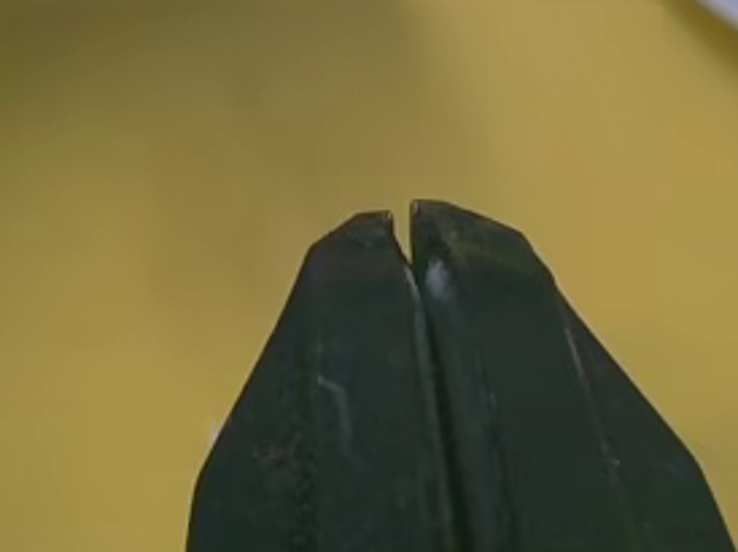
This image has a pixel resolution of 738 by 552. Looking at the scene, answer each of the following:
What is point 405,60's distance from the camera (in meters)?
0.179

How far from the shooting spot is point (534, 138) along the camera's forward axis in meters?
0.171

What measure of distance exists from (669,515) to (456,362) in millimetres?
16

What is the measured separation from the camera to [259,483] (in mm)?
67

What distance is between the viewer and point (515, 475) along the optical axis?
65 millimetres

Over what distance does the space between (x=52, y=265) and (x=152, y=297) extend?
0.061ft

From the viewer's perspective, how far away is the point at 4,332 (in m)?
0.166

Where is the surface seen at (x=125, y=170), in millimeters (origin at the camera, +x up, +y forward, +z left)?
(18, 176, 41)

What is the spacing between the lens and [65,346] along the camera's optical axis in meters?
0.164

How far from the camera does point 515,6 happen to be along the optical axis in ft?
0.601

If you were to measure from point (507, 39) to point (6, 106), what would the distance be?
90mm

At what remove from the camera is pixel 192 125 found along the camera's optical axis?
0.584ft

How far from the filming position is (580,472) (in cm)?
6.6

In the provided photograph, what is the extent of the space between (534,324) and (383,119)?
0.340ft

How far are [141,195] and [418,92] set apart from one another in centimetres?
4.9

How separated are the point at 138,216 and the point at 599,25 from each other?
3.35 inches

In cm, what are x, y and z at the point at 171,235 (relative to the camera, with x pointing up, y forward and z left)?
(0.7, 16.9, 3.2)

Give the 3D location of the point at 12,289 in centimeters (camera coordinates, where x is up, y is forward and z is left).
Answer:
(-0.2, 16.9, 5.8)
